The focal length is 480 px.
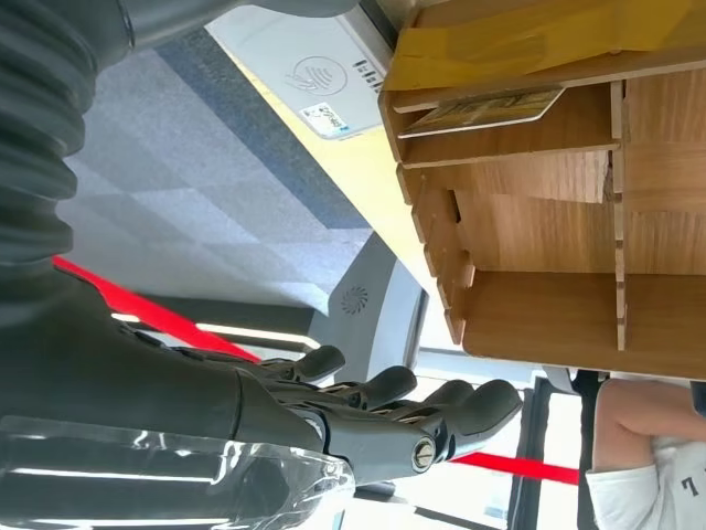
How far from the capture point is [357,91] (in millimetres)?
272

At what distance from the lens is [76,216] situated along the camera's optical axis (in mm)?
2908

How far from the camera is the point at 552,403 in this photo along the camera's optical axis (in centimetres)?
314.3

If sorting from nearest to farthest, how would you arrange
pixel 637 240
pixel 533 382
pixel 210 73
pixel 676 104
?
pixel 676 104 < pixel 637 240 < pixel 210 73 < pixel 533 382

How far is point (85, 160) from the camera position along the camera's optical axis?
223.5cm

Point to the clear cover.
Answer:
[147,475]

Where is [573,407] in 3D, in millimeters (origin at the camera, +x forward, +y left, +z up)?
(3077, -1492, -968)

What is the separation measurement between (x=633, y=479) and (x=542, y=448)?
8.584 feet

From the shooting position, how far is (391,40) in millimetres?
252

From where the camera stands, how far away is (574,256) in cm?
28.1

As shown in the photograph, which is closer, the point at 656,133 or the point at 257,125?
the point at 656,133

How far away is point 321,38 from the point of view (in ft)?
0.81

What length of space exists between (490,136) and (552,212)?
78mm

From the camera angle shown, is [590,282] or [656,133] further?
[590,282]

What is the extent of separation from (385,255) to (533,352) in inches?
45.34

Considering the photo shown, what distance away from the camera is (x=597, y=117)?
7.62 inches

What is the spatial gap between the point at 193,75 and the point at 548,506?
2934 millimetres

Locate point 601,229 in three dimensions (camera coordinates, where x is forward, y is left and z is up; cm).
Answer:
(26.0, -14.2, 2.1)
